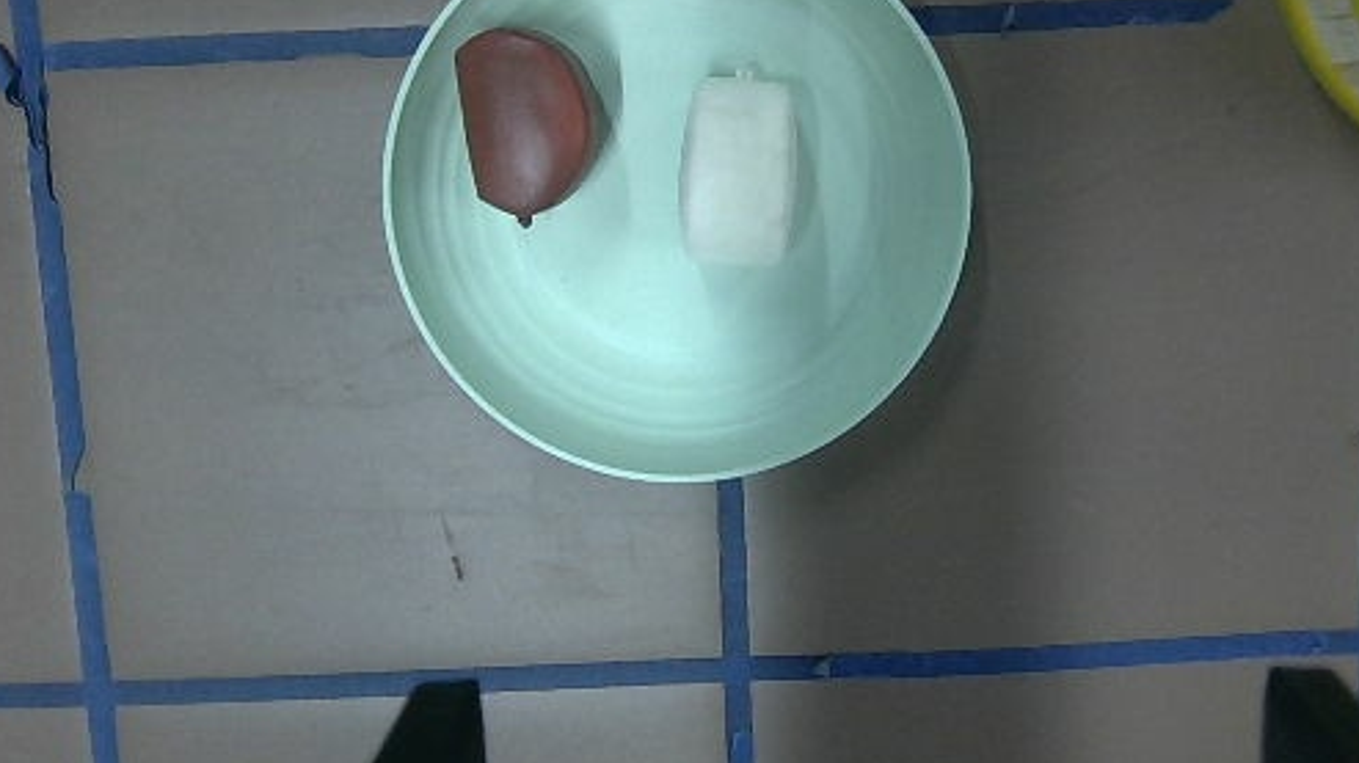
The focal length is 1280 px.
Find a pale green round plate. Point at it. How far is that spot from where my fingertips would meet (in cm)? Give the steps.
Where the fingertips would meet: at (864, 711), depth ~ 16.0 cm
Pale green round plate: at (651, 364), depth ~ 46.4 cm
Ahead = object depth - fingertip depth = 46.4 - 16.0 = 30.4 cm
Right of the fingertips ~ -5.4 cm
Down from the fingertips ~ -1.7 cm
Distance = sqrt(ahead**2 + right**2 + down**2) = sqrt(30.4**2 + (-5.4)**2 + (-1.7)**2) = 30.9 cm
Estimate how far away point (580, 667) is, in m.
0.485
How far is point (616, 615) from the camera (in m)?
0.483
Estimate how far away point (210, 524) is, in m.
0.477
